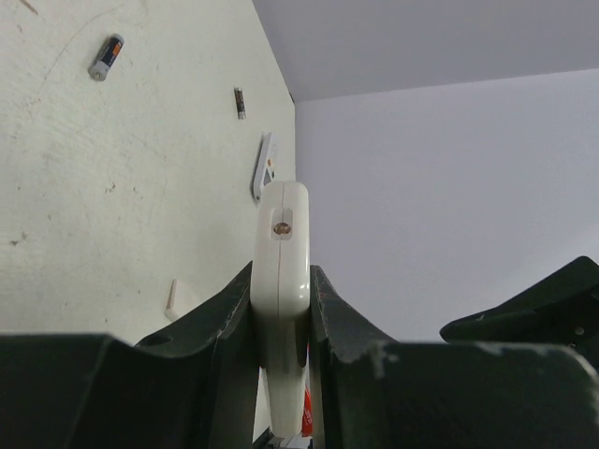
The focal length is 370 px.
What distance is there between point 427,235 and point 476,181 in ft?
0.565

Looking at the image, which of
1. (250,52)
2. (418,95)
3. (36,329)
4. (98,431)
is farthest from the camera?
(418,95)

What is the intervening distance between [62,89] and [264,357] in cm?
21.1

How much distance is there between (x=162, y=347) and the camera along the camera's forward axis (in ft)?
0.235

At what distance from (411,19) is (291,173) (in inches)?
15.65

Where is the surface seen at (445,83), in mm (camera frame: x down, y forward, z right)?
(-355, 893, 361)

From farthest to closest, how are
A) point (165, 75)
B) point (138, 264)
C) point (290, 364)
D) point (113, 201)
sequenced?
point (165, 75), point (138, 264), point (113, 201), point (290, 364)

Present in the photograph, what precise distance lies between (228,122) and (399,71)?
536mm

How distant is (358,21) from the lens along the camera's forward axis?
28.07 inches

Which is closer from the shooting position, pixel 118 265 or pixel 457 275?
pixel 118 265

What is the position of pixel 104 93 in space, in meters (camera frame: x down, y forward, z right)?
(-0.096, 0.258, -0.137)

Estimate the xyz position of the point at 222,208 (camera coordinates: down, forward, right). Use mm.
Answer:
(-25, 453, -93)

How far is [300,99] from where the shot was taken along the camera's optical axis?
3.202 feet

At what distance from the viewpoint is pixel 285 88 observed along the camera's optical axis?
2.826ft

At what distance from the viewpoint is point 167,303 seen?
1.056 ft

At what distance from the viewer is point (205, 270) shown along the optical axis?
40.0 centimetres

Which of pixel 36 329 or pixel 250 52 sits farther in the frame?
pixel 250 52

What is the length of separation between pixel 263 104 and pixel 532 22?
54.8cm

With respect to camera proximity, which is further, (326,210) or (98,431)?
(326,210)

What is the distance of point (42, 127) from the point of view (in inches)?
8.12

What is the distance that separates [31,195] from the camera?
0.647ft

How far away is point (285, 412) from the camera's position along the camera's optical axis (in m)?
0.156

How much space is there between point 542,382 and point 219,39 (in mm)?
525
